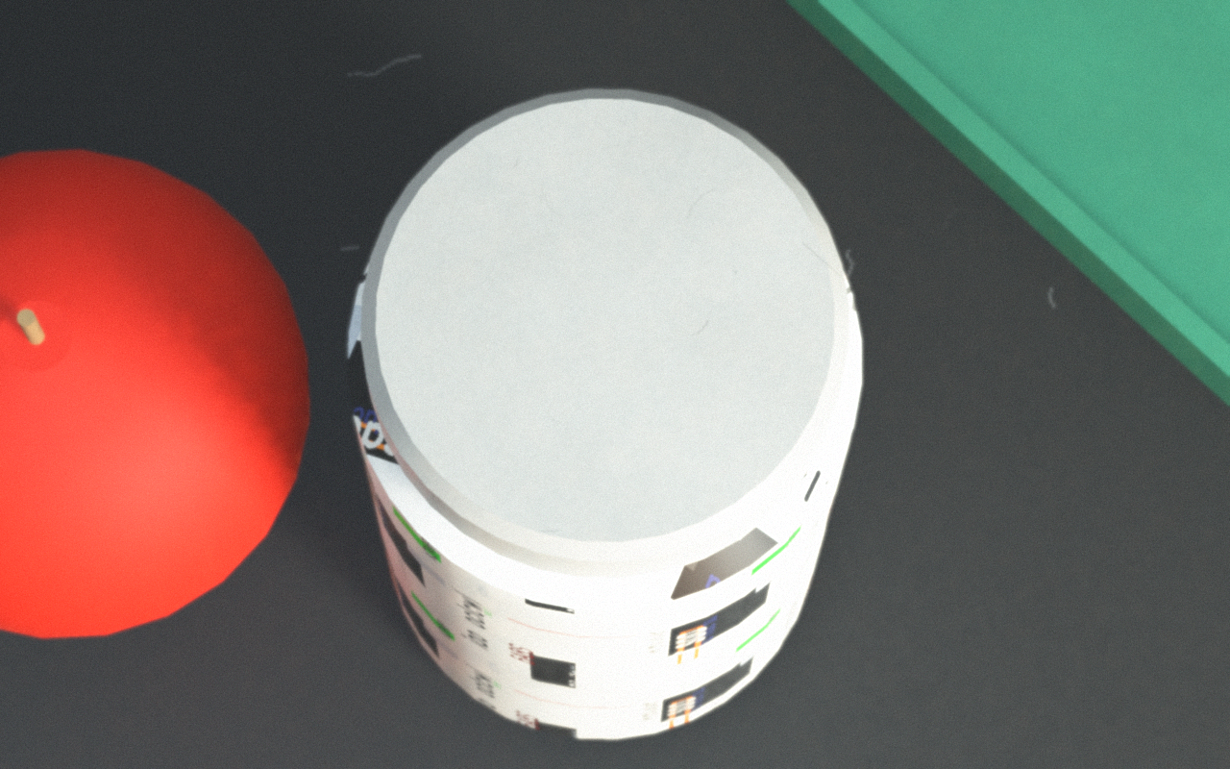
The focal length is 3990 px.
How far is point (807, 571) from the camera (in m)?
0.583
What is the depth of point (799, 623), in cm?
62.9
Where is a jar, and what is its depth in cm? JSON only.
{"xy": [603, 407], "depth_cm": 50.2}
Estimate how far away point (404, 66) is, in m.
0.651
